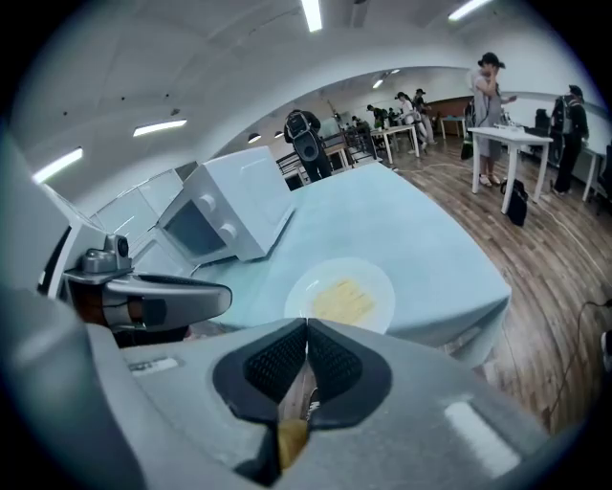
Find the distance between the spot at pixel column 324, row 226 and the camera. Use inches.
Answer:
roughly 14.3in
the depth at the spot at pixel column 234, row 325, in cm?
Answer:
roughly 22.9cm
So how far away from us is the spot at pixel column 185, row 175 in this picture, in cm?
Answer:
roughly 309.9cm
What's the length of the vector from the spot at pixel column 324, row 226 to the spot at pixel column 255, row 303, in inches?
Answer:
roughly 9.4in
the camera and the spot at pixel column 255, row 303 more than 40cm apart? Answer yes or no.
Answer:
no
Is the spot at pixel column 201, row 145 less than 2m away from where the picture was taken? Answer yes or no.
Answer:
no
